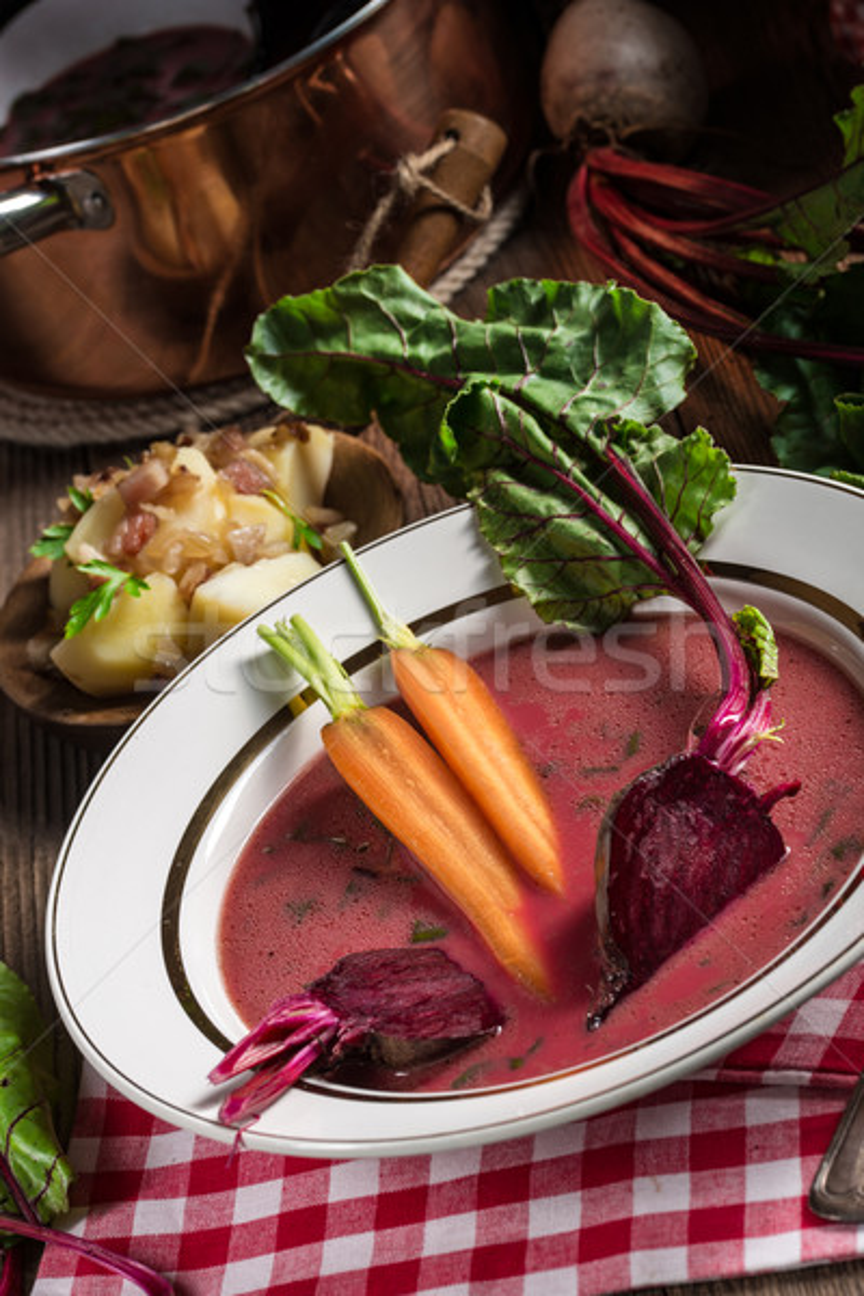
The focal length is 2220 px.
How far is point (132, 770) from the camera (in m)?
0.585
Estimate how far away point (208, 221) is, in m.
0.718
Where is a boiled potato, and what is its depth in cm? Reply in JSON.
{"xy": [128, 642], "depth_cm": 64.6}
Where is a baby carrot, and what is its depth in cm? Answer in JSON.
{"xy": [415, 802], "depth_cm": 56.6}
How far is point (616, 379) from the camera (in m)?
0.614
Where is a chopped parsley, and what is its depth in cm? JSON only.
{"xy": [100, 592], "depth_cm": 64.2}
